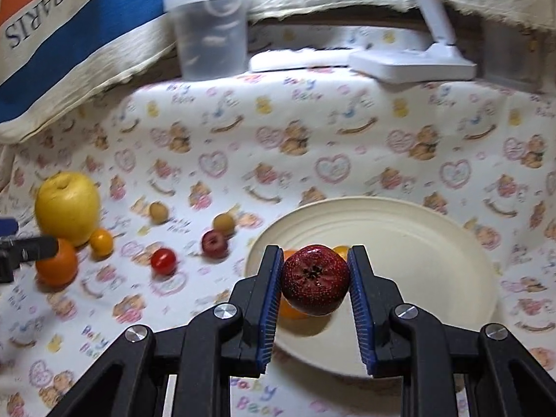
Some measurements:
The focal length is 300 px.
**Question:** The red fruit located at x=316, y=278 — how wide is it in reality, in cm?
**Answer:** 2.6 centimetres

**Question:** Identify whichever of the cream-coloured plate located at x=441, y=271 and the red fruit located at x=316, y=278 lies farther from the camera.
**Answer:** The cream-coloured plate

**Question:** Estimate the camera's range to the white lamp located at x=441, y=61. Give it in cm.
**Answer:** 27.1 centimetres

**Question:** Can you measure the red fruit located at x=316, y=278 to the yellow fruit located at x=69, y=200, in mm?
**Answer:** 287 millimetres

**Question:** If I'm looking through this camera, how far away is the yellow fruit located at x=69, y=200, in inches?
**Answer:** 9.3 inches

